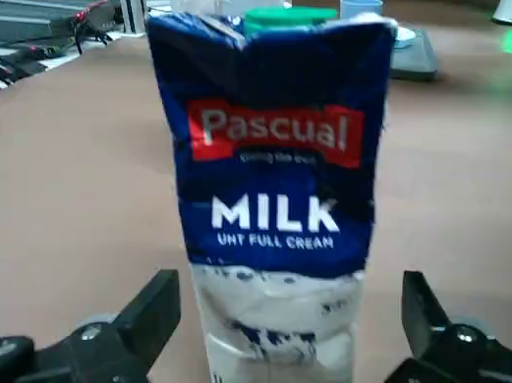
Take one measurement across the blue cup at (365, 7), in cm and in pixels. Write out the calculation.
Physical size ≈ 7.5 cm
Edges: (340, 7), (382, 7)
Apparent size = 382 - 340 = 42 px
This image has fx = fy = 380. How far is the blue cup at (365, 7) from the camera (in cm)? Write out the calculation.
Depth = focal length × physical size / apparent size = 380 × 7.5 / 42 = 67.9 cm
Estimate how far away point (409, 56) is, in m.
0.765
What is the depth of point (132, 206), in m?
0.340
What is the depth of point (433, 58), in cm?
74.9
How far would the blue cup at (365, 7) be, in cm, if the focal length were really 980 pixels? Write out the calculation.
Depth = focal length × physical size / apparent size = 980 × 7.5 / 42 = 175.0 cm
